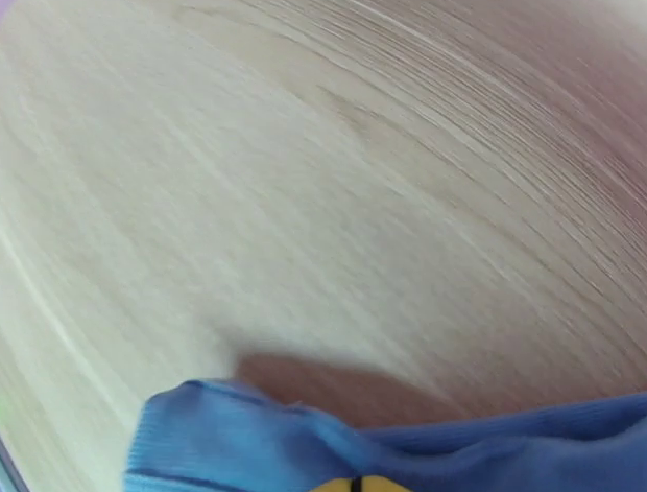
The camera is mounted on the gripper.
What's the camera depth reading for pixel [336, 320]? (in cm)
Answer:
13.0
Any idea how far pixel [636, 149] is from pixel [336, 320]? (in cm)
Answer:
11.3
Find the real distance, not the image one, between pixel [31, 218] and pixel [612, 315]. (in cm)
Answer:
24.4
How much distance separates the camera from pixel [546, 185]? (in cm)
Answer:
11.9
